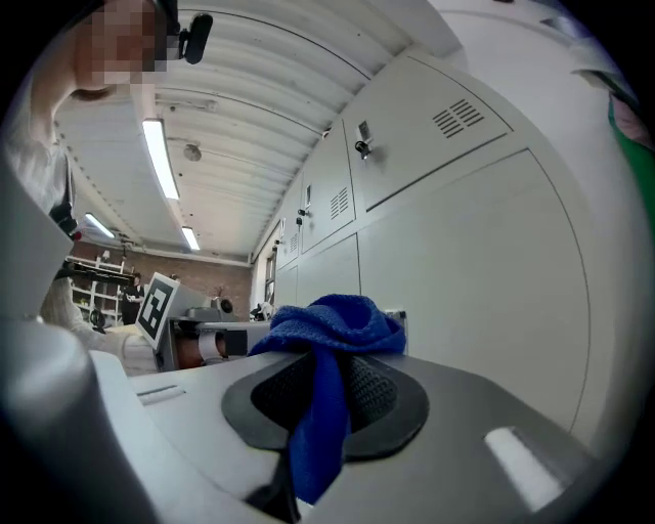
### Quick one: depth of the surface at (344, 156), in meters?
0.370

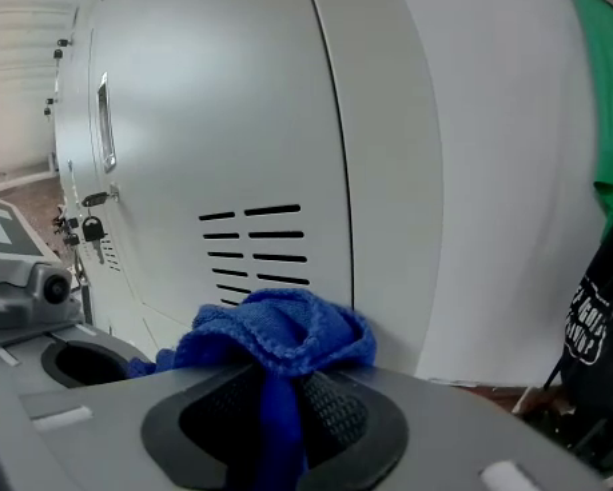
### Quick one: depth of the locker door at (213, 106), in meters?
0.078

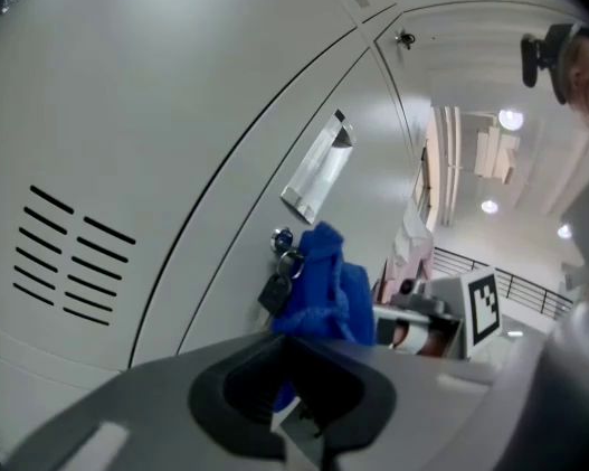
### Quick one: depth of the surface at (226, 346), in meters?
0.073

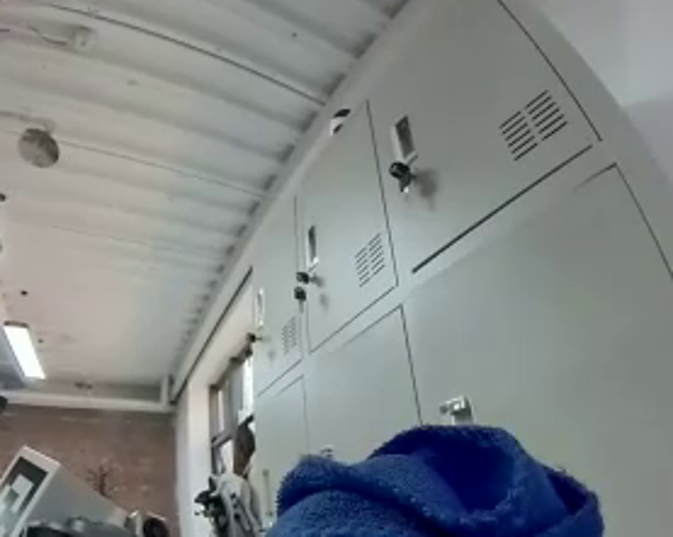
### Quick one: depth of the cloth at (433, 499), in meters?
0.077

